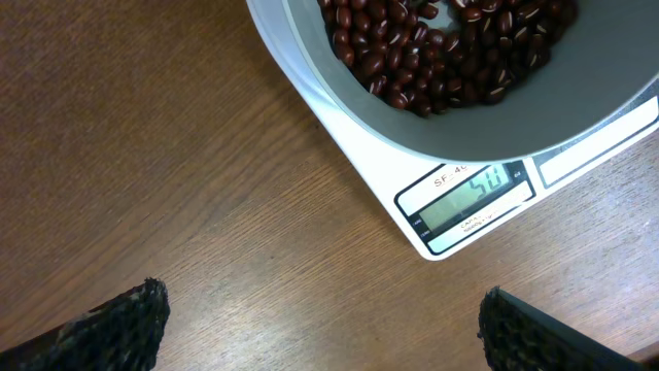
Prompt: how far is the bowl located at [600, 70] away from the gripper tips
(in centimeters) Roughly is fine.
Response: 11

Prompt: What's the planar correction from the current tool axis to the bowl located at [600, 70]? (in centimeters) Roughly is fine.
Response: 9 right, then 6 up

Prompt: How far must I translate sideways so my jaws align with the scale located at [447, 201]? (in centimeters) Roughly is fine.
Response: 6 right

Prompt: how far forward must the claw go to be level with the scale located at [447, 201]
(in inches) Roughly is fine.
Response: 4

